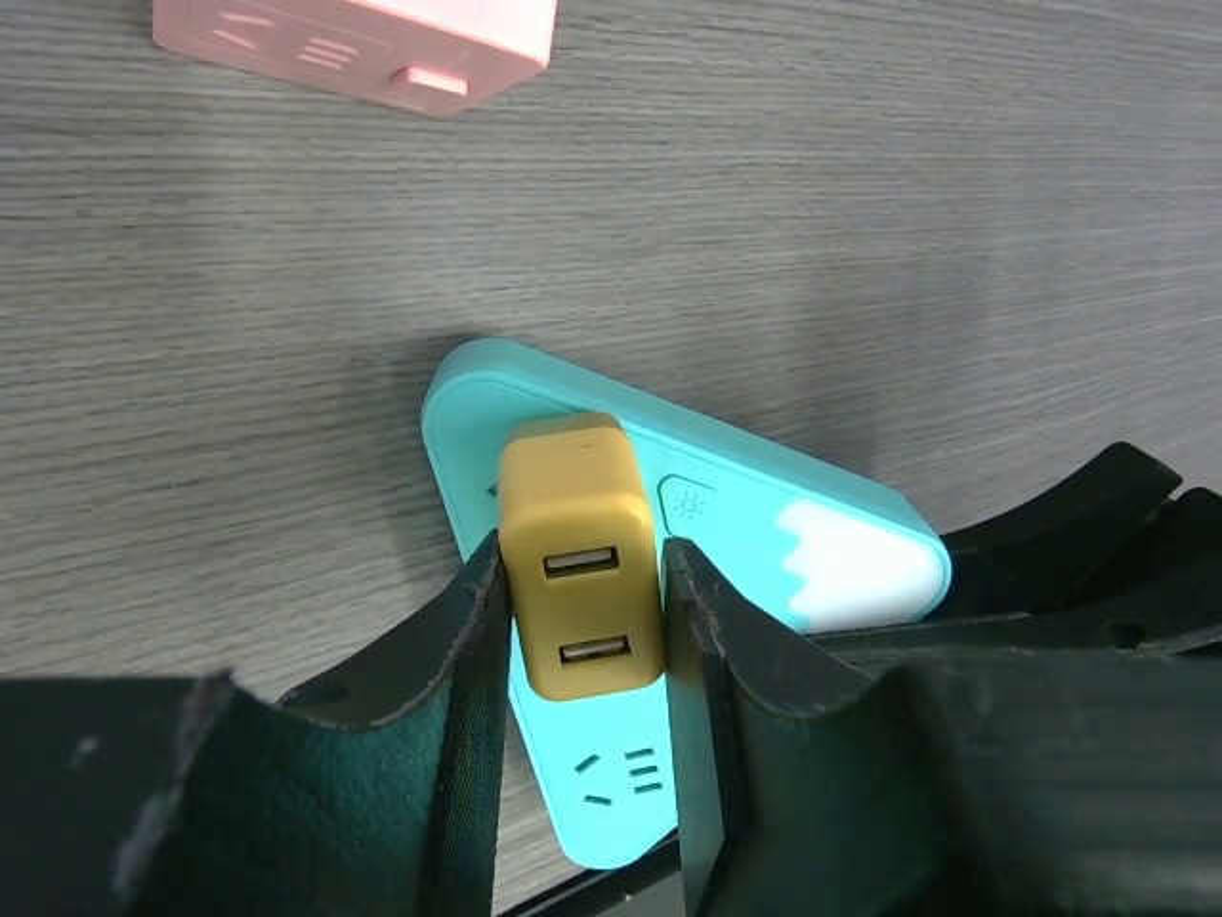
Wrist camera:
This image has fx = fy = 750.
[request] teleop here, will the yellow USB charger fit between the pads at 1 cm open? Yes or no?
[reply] No.
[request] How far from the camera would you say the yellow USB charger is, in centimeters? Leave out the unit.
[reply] 12.6
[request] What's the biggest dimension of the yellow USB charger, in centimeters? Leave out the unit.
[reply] 5.3
